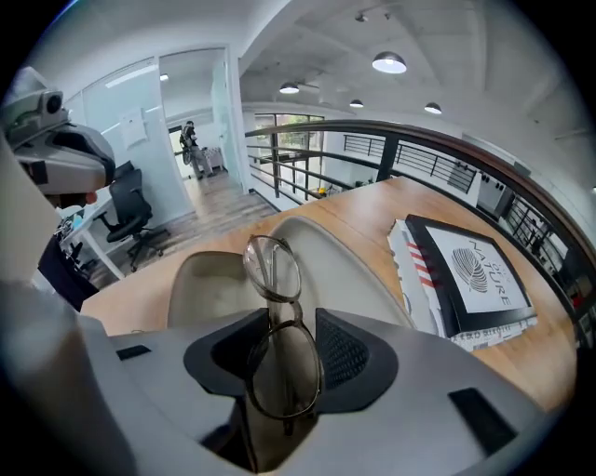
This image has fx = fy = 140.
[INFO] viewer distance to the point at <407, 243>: 0.14 m
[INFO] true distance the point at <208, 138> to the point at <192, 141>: 0.98 m
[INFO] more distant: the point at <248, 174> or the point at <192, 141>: the point at <192, 141>
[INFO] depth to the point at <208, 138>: 3.73 m
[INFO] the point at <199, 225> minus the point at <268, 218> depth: 1.49 m
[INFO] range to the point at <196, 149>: 3.18 m
